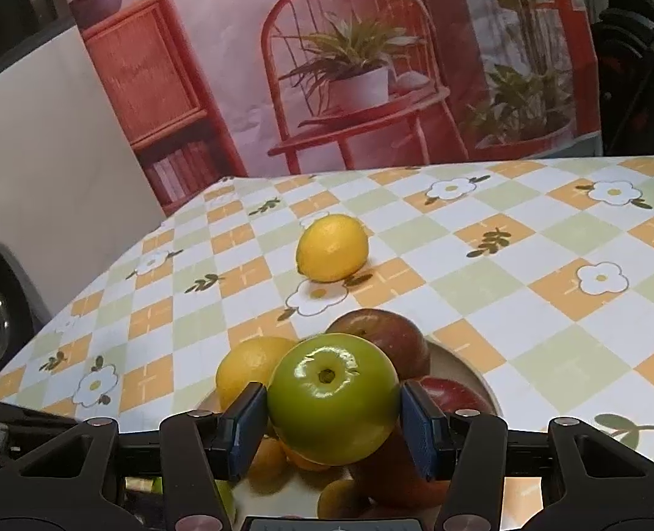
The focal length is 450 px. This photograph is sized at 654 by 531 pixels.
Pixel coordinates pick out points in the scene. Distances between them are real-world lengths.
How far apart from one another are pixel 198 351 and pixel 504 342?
0.249 m

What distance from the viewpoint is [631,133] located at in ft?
3.619

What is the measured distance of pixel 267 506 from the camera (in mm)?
224

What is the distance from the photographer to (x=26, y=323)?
1.146m

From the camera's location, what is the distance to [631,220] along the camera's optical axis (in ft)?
1.078

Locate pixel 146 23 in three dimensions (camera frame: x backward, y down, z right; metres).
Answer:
(-0.803, -0.508, -0.375)

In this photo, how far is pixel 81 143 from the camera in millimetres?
1146

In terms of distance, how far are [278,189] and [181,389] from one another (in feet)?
1.269

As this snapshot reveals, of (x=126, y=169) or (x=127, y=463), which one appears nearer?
(x=127, y=463)

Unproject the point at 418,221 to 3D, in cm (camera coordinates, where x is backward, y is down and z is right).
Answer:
(-44.7, -4.4, 9.1)

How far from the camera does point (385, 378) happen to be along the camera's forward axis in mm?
132

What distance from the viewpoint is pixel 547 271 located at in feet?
1.037

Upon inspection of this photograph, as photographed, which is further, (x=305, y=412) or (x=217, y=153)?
(x=217, y=153)

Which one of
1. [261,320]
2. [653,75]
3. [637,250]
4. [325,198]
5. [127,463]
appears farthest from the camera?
[653,75]

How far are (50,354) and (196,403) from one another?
0.893ft

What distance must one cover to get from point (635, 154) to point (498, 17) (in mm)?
601

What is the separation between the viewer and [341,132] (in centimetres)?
102.0
